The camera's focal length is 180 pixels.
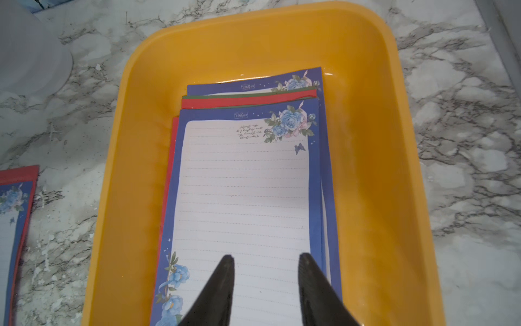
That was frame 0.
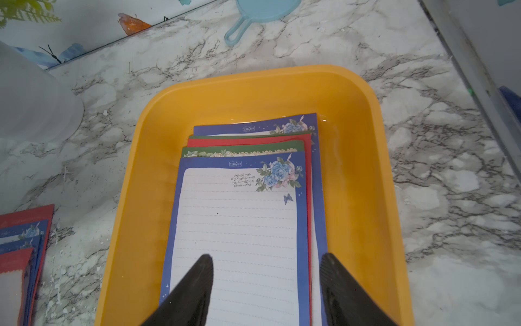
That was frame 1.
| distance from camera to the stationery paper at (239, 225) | 21 centimeters. |
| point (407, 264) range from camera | 18 centimeters. |
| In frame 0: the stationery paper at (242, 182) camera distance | 20 centimeters. |
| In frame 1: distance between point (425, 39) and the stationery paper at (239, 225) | 32 centimeters. |
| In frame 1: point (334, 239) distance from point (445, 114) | 18 centimeters. |
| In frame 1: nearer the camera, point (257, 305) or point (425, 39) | Point (257, 305). |
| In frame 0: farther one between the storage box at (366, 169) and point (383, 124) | The storage box at (366, 169). |
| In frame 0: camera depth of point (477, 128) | 19 centimeters. |
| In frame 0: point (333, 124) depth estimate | 20 centimeters. |
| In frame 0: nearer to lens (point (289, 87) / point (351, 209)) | Point (351, 209). |
